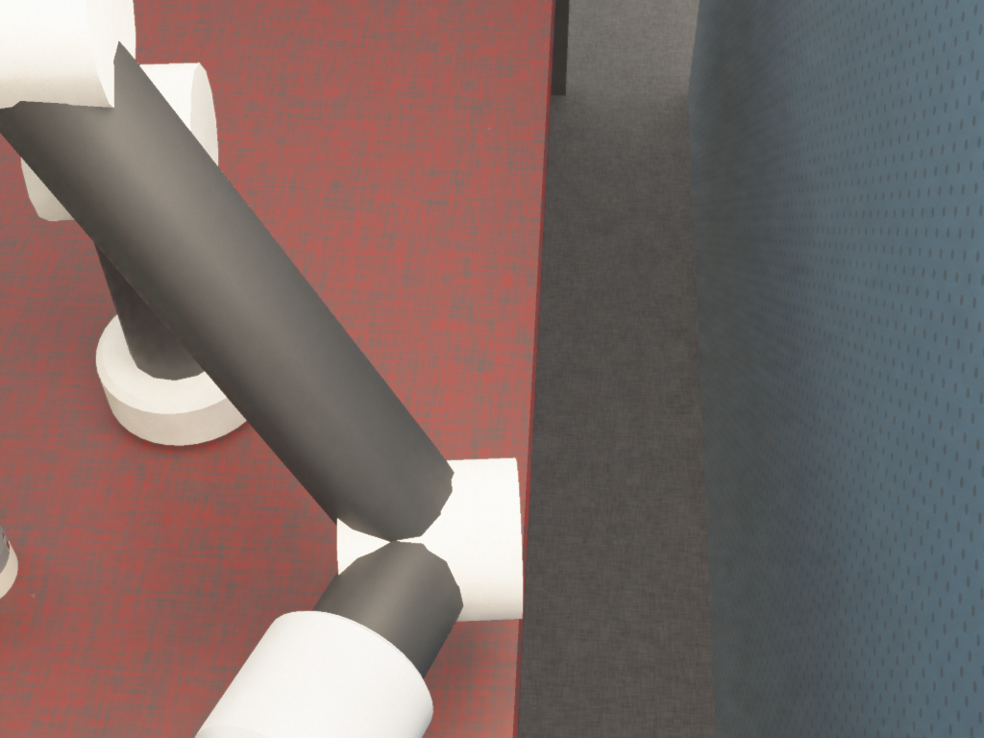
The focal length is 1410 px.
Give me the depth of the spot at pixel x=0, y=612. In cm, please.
67.5 cm
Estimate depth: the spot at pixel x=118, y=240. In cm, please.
48.4 cm
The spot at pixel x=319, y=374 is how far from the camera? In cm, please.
52.0 cm
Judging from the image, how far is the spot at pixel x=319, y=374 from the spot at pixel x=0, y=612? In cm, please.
25.8 cm
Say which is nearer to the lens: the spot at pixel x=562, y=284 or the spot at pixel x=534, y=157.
the spot at pixel x=534, y=157
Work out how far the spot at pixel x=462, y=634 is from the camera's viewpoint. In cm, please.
66.6 cm
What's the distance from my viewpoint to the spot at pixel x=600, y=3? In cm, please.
219.8 cm
